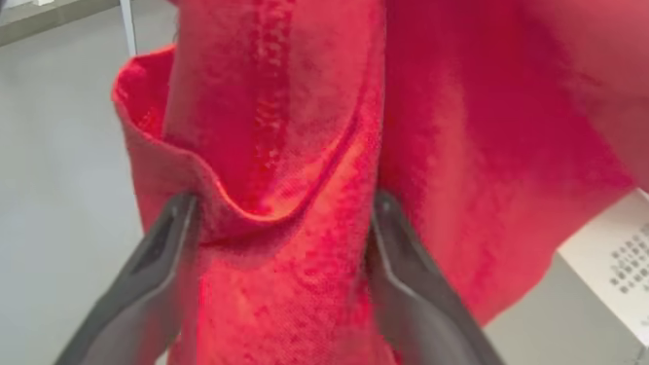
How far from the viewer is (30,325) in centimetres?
67.8

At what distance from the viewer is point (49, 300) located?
0.73 meters

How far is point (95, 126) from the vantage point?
3.479 ft

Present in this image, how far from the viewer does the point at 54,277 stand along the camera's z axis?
2.550 ft

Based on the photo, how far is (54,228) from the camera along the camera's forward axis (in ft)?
2.79

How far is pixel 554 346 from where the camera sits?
724 mm

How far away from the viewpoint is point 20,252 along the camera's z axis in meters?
0.80

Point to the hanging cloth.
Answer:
[275,143]

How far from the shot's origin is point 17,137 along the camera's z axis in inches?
39.54
